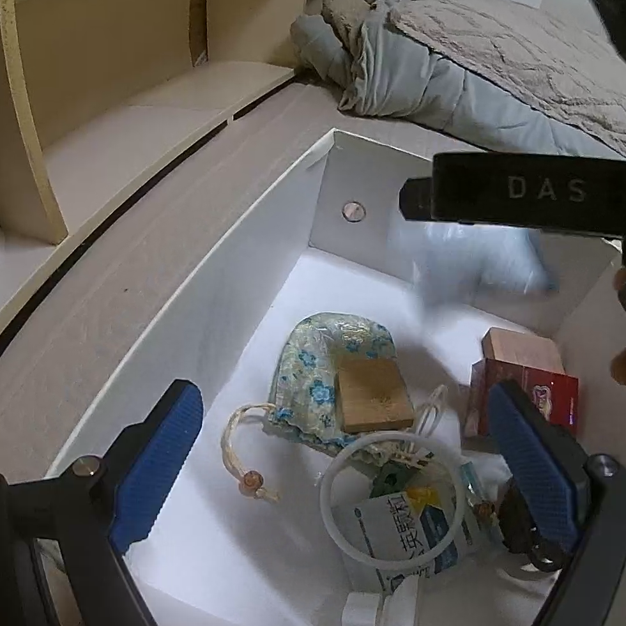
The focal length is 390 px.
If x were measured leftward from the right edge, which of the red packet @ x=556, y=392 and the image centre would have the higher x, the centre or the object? The centre
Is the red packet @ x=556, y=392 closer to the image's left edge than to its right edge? No
